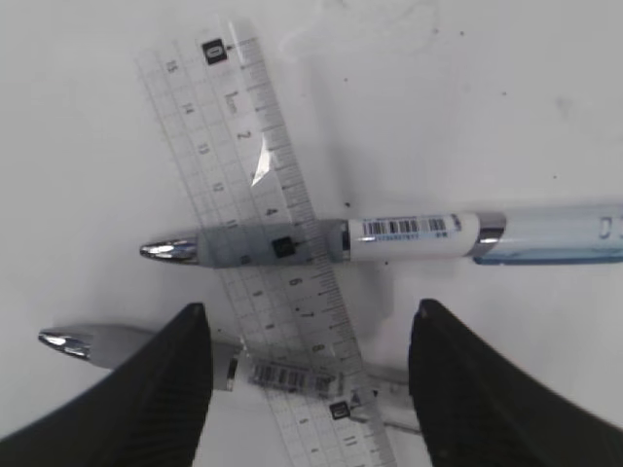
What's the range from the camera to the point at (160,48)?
4.7 inches
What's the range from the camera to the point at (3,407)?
5.8 inches
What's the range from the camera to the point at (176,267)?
5.4 inches
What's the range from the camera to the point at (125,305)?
5.5 inches
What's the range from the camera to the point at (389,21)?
4.8 inches
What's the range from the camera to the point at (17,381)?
5.7 inches
